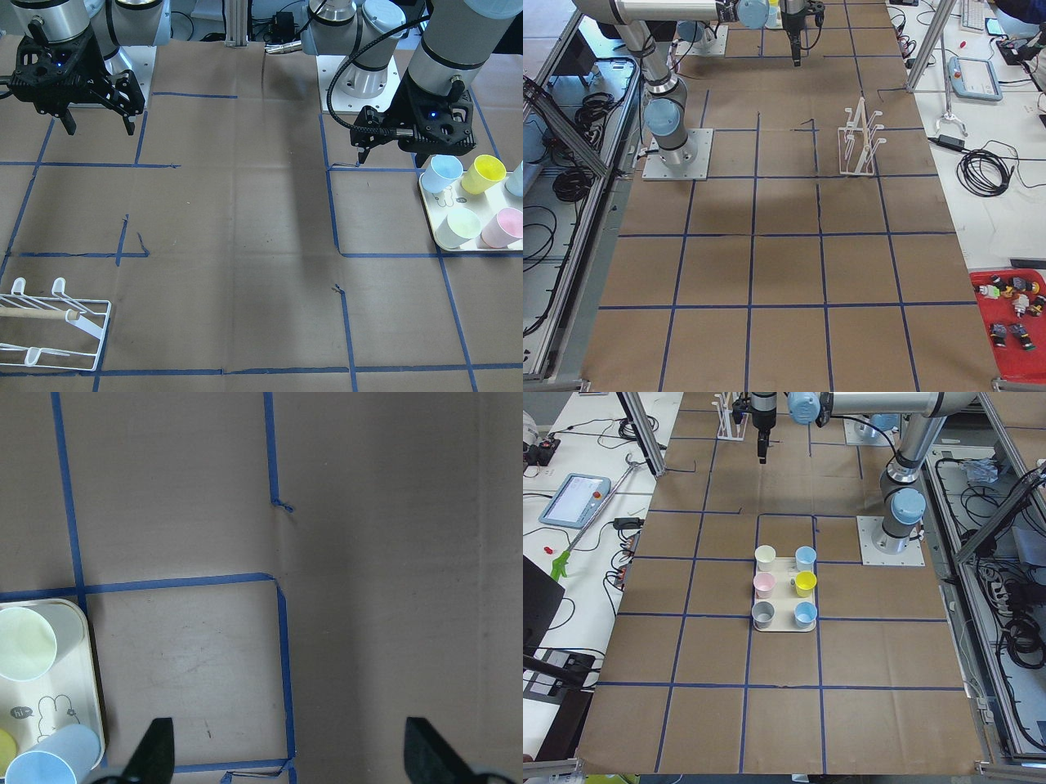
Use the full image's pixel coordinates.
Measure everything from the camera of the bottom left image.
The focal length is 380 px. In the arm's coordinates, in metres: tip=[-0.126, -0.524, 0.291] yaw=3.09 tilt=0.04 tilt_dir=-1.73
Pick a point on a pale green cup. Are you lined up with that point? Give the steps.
Pale green cup: pixel (29, 641)
Going straight down, the gripper lands at: (275, 618)
Error right in the picture ≈ -0.300 m
Error up in the picture ≈ -0.023 m
Picture right, in the arm's axes = (cos(yaw), sin(yaw)) = (cos(3.09), sin(3.09)) = (-0.999, 0.052)
Picture up, in the arm's axes = (-sin(yaw), cos(yaw)) = (-0.052, -0.999)
Move = error right × picture right + error up × picture up = -0.300 × (-0.999, 0.052) + (-0.023) × (-0.052, -0.999) = (0.301, 0.007) m
Target = tip + move = (-0.126, -0.524) + (0.301, 0.007) = (0.175, -0.517) m
Length of the move = √(0.301² + 0.007²) = 0.301 m
Lined up (within 0.02 m)? 0.301 ≥ 0.02, so no
